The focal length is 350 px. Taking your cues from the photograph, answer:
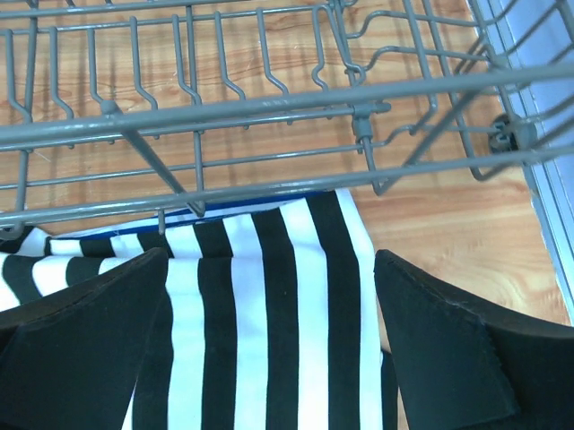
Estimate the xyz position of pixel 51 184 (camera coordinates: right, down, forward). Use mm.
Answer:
(-167, -21, 248)

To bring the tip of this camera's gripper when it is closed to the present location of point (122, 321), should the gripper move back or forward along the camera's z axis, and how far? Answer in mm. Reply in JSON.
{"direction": "back", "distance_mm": 40}

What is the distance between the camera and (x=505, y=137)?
0.24 metres

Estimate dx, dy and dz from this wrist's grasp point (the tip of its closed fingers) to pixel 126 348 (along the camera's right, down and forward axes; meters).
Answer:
(-0.045, 0.025, -0.037)

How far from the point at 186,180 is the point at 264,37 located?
126 mm

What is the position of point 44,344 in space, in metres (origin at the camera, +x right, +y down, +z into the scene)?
(-0.052, 0.028, 0.074)

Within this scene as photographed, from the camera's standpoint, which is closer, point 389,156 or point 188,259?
point 188,259

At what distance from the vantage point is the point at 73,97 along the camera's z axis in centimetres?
27.1

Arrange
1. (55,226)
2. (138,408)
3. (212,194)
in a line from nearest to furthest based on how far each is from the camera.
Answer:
(212,194) → (138,408) → (55,226)

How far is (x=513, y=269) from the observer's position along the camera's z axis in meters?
0.25

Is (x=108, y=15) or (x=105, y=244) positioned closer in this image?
(x=105, y=244)

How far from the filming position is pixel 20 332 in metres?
0.07

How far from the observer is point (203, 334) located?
21.2 centimetres

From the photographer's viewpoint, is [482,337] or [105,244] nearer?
[482,337]

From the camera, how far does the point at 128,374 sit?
114mm

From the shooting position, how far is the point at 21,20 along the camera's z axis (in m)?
0.28

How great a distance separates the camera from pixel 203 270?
21.1 centimetres

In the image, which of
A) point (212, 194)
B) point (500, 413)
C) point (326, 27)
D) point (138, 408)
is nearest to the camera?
point (500, 413)

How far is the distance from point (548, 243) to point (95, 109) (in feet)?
1.18

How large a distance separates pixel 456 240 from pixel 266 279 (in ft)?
0.47

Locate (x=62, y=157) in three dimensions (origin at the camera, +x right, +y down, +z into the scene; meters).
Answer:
(-0.166, -0.041, 0.258)

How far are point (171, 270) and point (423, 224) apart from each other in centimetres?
17.8

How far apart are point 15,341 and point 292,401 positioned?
17.6 centimetres

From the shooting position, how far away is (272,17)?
0.29 m

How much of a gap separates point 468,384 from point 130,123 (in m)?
0.10

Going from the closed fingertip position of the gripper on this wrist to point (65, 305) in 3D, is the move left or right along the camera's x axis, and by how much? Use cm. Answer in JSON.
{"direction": "left", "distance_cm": 4.8}

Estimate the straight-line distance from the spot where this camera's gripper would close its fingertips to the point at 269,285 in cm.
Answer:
6.7
